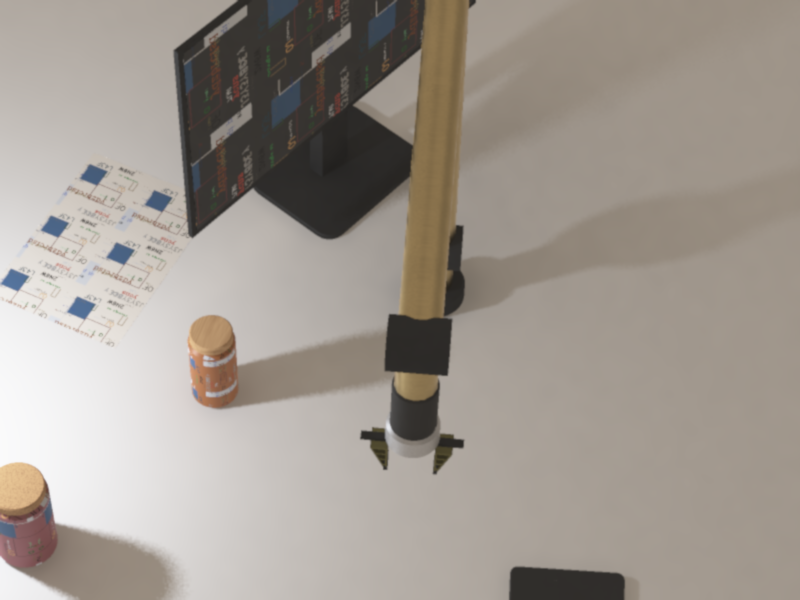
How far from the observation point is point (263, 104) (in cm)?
329.8

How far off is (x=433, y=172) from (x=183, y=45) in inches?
18.81

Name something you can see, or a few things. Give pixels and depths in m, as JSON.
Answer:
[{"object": "jar", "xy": [213, 361], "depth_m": 3.246}]

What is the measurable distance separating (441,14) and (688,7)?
107.6 centimetres

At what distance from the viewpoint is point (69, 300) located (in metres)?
3.446

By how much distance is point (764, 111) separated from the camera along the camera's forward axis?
3.687 metres

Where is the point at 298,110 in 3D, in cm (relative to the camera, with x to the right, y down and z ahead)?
(-14.2, -26.5, 338.5)

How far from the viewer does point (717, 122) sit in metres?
3.672

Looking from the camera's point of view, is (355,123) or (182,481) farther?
(355,123)

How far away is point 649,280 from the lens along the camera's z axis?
3.488 meters

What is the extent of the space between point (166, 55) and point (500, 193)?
0.574 meters

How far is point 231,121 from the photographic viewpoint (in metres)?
3.255

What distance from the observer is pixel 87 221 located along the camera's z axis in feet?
11.593

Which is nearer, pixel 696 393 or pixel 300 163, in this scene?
pixel 696 393

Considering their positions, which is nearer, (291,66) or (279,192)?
(291,66)

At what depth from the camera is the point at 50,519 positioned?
3.135m

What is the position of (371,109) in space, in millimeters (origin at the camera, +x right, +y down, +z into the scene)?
(-43, -289, 3675)

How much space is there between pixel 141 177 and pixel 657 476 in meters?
0.895
